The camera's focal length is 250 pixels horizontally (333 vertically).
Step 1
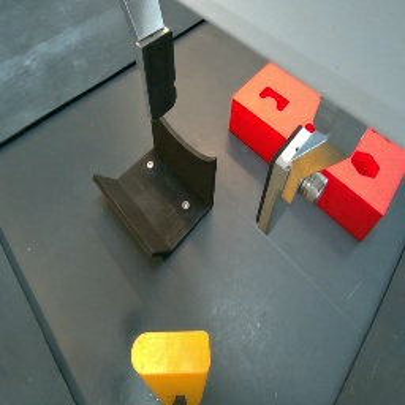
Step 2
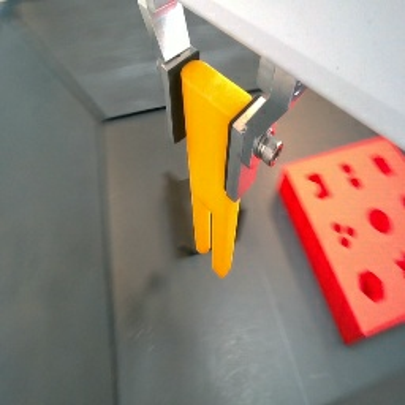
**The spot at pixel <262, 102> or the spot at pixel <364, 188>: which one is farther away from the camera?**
the spot at pixel <364, 188>

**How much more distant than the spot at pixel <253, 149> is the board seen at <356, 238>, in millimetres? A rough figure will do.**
276 mm

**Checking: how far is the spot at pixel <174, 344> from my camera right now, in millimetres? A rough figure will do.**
361 mm

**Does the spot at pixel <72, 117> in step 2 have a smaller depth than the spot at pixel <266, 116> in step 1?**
no

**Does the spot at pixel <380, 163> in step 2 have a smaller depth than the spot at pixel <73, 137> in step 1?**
no

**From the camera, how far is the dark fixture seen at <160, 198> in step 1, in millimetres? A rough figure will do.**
340 mm

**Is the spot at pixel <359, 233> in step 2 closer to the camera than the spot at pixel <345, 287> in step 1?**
no

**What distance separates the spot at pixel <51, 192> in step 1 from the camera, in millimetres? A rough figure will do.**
351 mm

